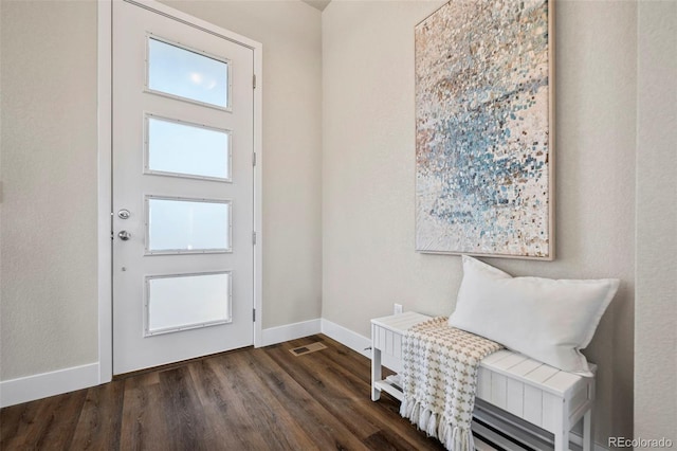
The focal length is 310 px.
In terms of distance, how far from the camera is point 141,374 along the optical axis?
202 cm

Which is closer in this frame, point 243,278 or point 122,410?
point 122,410

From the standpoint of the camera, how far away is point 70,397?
68.9 inches

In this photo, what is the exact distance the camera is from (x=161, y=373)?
2.04 metres

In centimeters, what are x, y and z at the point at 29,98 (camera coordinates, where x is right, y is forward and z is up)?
(-174, 172, 71)

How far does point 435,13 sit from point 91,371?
117 inches

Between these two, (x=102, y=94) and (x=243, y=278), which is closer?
(x=102, y=94)

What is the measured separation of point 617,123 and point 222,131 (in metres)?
2.30

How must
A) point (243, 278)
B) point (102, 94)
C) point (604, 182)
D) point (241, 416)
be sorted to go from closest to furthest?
point (604, 182), point (241, 416), point (102, 94), point (243, 278)

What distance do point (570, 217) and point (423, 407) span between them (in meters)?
1.02

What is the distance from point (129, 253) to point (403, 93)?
2.09 m

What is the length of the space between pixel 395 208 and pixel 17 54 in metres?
2.35

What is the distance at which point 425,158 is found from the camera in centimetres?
185

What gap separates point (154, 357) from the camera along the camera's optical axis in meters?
2.09

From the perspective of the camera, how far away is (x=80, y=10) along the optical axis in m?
1.85

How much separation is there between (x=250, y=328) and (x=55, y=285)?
49.5 inches

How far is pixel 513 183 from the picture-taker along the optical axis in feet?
4.63

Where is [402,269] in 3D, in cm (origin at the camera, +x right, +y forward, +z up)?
(43, 204, -29)

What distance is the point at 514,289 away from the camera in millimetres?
1273

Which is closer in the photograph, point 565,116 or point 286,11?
point 565,116

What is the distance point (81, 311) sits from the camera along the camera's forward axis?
1.85 meters

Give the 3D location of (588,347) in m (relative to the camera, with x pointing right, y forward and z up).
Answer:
(1.01, 1.23, -0.49)

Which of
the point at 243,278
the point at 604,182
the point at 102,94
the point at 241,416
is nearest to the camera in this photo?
the point at 604,182
